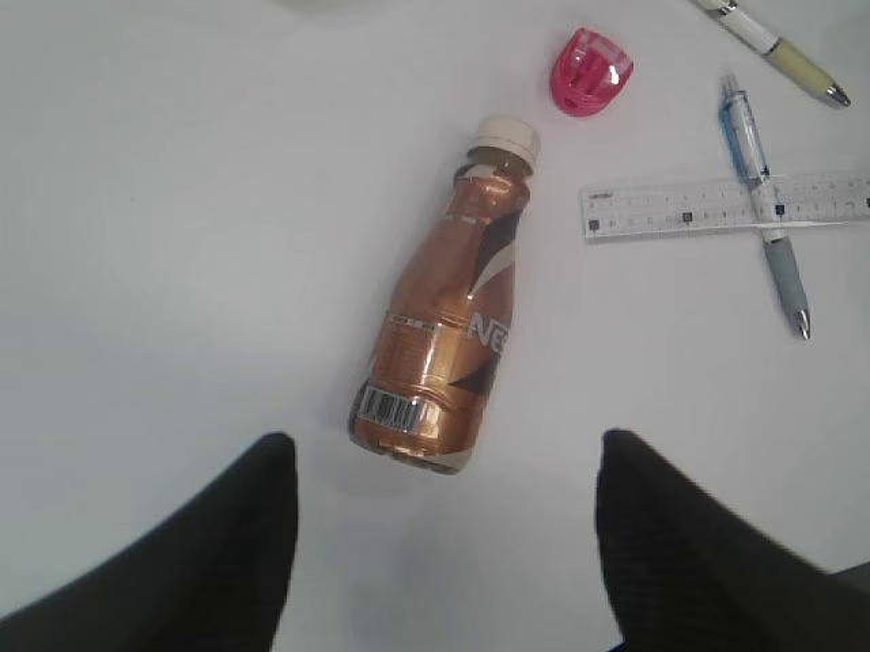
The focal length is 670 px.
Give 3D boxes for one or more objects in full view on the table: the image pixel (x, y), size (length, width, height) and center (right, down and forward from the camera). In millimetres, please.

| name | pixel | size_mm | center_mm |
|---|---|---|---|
| brown plastic bottle | [438, 349] | [160, 53, 59] | [10, -18, 312] |
| pink pencil sharpener | [592, 69] | [40, 35, 16] | [79, -129, 348] |

